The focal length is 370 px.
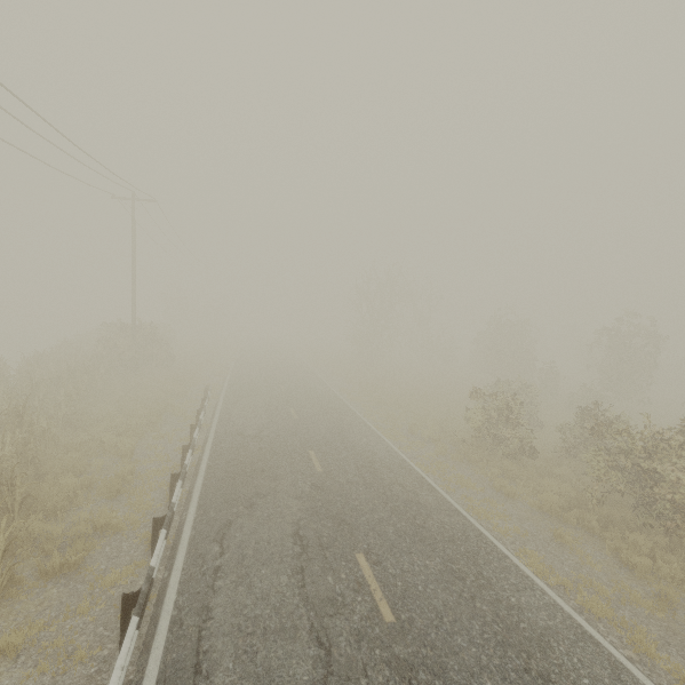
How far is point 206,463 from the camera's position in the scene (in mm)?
11670

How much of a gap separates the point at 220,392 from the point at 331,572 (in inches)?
643

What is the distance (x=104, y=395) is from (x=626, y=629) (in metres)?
21.2

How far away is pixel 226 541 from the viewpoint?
780 cm

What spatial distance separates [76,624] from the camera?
5665 mm

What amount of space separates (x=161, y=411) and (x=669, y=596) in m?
17.5

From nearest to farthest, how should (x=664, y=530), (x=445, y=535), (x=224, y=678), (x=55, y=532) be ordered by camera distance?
(x=224, y=678)
(x=55, y=532)
(x=445, y=535)
(x=664, y=530)

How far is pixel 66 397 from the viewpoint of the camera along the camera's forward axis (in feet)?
47.1

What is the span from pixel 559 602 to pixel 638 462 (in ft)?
19.8

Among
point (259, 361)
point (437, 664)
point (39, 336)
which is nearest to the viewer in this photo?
point (437, 664)

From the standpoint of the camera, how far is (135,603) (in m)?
5.26

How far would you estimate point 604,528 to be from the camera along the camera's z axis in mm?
10701

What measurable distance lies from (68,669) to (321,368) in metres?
31.1

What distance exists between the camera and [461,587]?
23.3 feet

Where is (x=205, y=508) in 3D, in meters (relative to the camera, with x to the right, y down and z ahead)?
(-3.48, 4.22, 9.06)

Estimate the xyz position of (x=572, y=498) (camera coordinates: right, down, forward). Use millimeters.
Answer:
(7459, 5104, 11927)

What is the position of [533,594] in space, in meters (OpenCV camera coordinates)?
(3.78, 5.02, 7.21)

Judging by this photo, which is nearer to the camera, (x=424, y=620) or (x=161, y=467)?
(x=424, y=620)

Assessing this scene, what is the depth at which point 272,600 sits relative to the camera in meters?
6.26

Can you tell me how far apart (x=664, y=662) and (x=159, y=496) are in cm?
1107

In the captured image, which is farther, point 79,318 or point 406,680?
point 79,318

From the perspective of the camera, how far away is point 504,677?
17.3ft

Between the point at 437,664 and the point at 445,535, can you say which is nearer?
the point at 437,664
